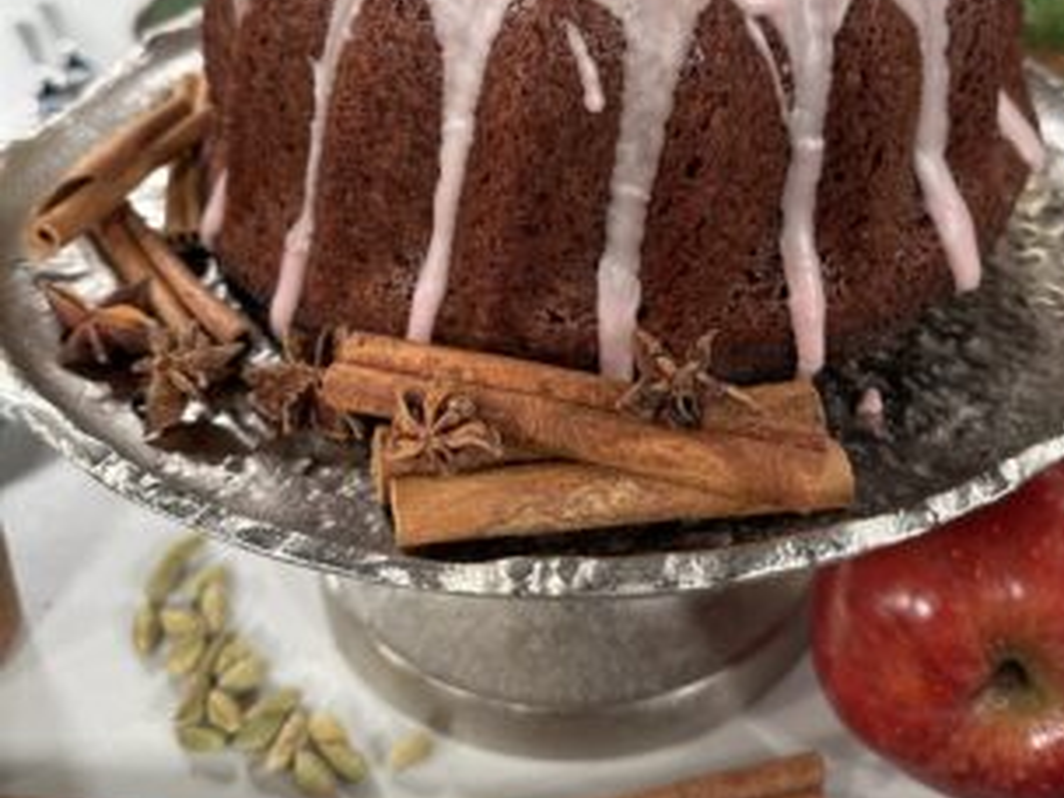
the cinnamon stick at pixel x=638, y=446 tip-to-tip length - 12.7 cm.
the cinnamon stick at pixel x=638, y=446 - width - 1.3 cm.
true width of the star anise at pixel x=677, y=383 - 2.9 cm.
